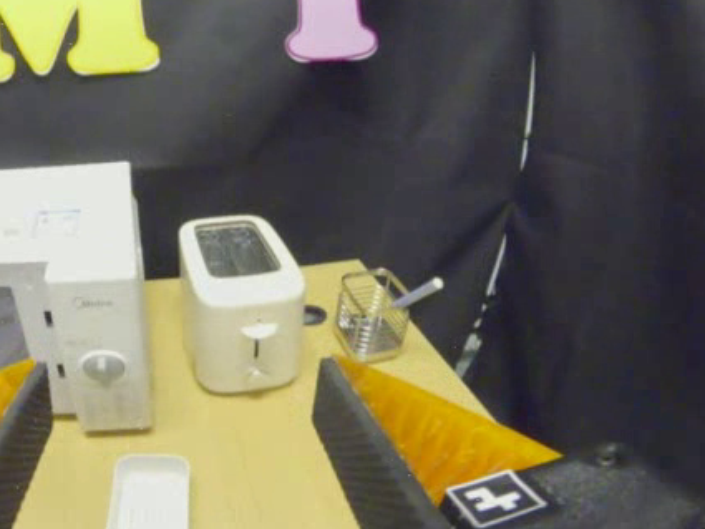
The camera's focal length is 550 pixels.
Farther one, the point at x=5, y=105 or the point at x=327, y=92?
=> the point at x=327, y=92
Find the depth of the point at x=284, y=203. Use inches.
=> roughly 38.1 in
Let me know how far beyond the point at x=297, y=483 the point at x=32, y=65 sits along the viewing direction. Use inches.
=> roughly 6.4 in
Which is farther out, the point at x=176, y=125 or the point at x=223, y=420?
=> the point at x=176, y=125
